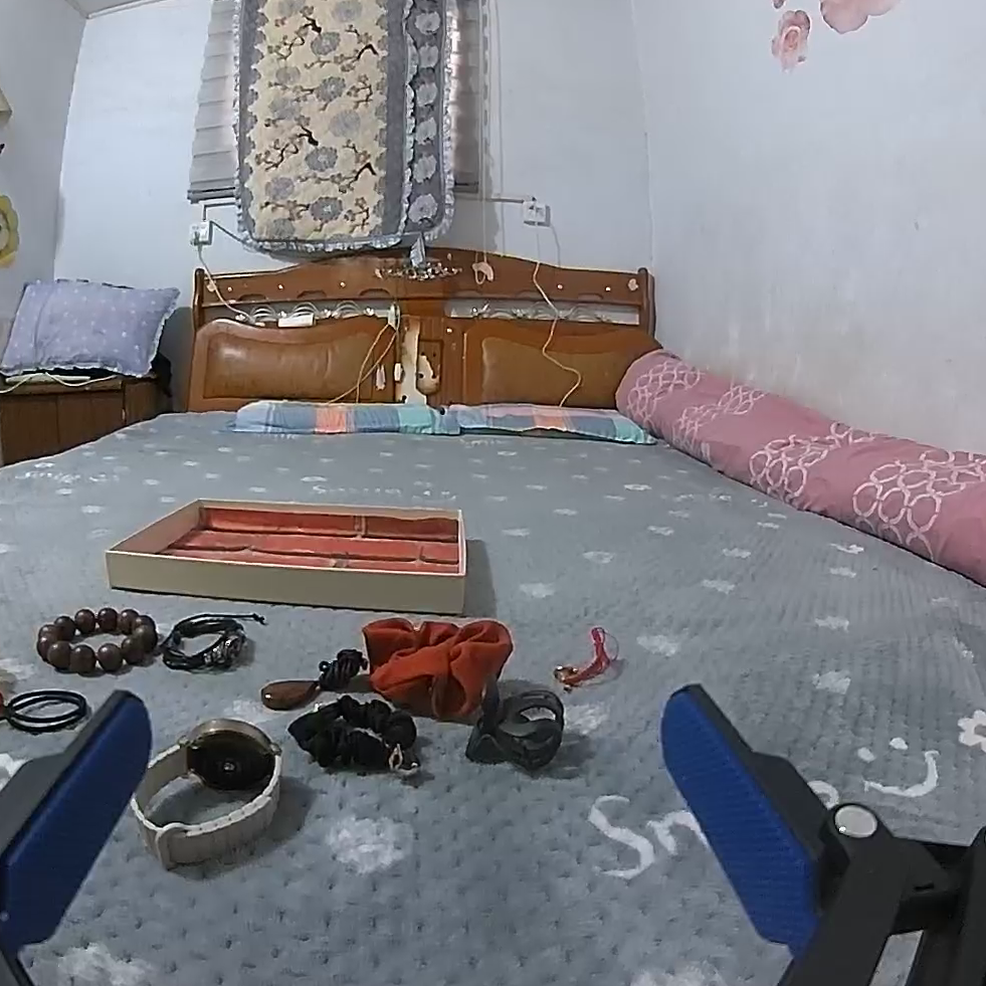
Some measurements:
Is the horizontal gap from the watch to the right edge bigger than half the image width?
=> yes
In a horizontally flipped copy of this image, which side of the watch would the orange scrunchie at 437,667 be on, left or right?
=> left
